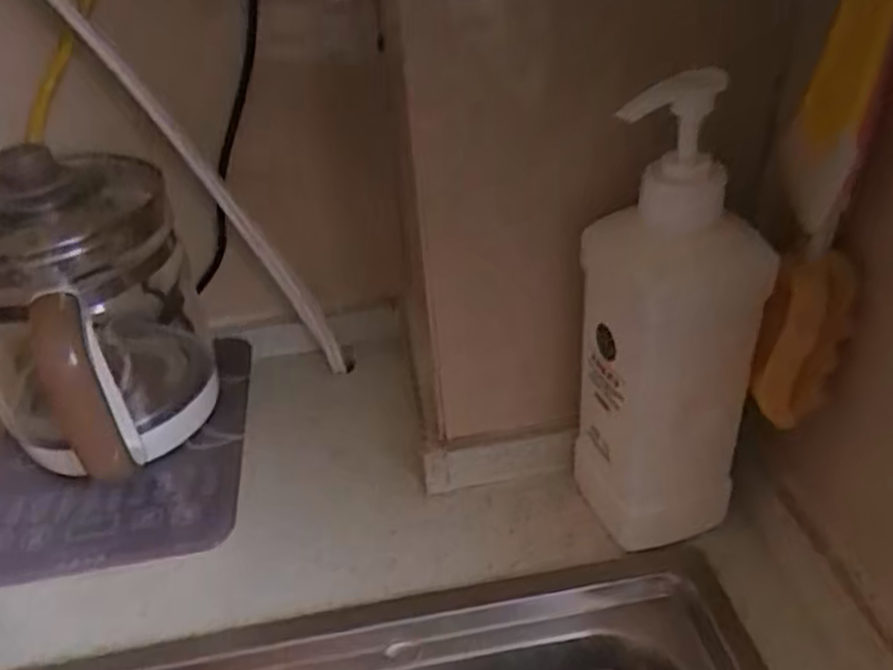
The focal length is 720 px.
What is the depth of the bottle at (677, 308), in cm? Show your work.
Endpoints: (686, 72), (670, 544)
Real size ~ 26.7 cm
Size in pixels = sqrt((686 - 670)**2 + (544 - 72)**2) = 472 px
Depth = focal length * real size / size in pixels = 720 * 26.7 / 472 = 40.7 cm
